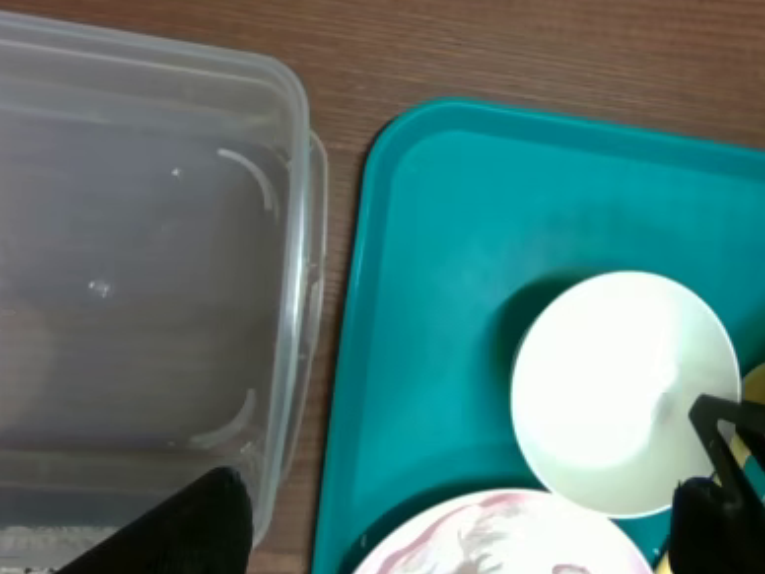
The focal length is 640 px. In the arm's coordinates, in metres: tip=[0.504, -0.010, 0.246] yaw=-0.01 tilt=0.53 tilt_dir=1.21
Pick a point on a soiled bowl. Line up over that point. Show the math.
Soiled bowl: at (625, 352)
Where the gripper would land: (367, 354)
Gap right in the picture ≈ 0.136 m
Gap up in the picture ≈ 0.002 m
Picture right, in the arm's axes = (cos(yaw), sin(yaw)) = (cos(-0.01), sin(-0.01)) = (1.000, -0.010)
Picture up, in the arm's axes = (-sin(yaw), cos(yaw)) = (0.010, 1.000)
Move = gap right · picture right + gap up · picture up = 0.136 · (1.000, -0.010) + 0.002 · (0.010, 1.000) = (0.136, 0.001) m
New position = tip + move = (0.504, -0.010) + (0.136, 0.001) = (0.640, -0.009) m
Distance to move = √(0.136² + 0.001²) = 0.136 m
Lined up before the move (within 0.02 m)? 0.136 ≥ 0.02, so no
